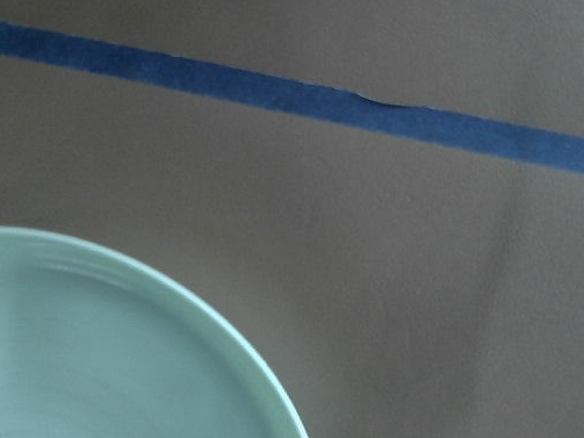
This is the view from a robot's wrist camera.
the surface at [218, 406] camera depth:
16.2 cm
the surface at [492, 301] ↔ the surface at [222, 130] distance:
9.7 cm
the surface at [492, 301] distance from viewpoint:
16.1 cm
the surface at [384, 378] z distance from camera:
16.3 cm
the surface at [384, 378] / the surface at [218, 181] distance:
7.9 cm
